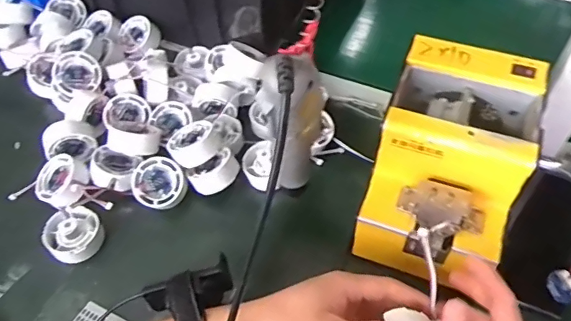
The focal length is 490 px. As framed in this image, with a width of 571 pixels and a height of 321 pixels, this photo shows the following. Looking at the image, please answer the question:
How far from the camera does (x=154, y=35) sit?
67.5 centimetres

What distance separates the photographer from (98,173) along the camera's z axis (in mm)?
536

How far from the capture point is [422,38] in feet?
1.537

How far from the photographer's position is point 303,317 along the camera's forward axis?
0.364m

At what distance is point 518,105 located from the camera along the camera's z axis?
44.5cm

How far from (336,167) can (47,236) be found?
1.042ft

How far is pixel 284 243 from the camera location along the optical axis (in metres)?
0.534

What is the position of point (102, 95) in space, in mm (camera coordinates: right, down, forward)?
(-222, -79, 595)

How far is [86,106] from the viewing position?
579mm

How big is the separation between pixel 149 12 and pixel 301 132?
490 mm

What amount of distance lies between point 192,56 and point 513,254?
0.489 metres

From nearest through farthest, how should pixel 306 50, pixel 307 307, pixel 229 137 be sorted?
pixel 306 50, pixel 307 307, pixel 229 137

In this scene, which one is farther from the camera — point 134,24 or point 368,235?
point 134,24

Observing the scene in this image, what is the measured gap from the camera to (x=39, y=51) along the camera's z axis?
2.172 feet

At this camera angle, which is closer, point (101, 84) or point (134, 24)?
point (101, 84)

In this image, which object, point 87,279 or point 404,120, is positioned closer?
point 404,120

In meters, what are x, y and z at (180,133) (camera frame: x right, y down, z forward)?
(-0.118, -0.030, 0.551)

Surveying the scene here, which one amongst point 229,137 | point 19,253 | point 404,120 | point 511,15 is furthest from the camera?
point 511,15

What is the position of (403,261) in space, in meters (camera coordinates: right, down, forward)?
(0.115, 0.099, 0.477)

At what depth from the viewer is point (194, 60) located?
0.649 metres

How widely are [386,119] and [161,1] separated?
463mm

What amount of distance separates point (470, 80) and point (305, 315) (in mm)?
261

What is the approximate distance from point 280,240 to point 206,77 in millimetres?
229
